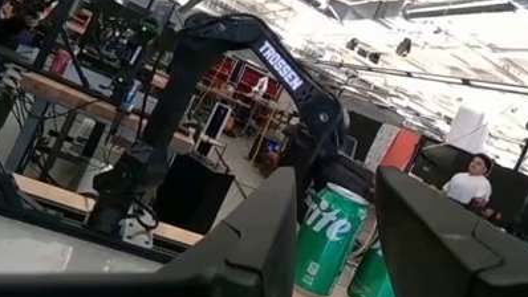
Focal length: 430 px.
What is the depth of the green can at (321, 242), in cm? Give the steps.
Real size ≈ 12.1 cm
Edges: (301, 289), (345, 190)
Size in the image = √((345 - 301)² + (289 - 190)²) = 108 px
Distance = focal length × real size / size in the image = 430 × 12.1 / 108 = 48.2 cm
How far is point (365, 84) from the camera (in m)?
5.67
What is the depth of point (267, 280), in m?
0.07
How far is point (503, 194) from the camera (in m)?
4.15
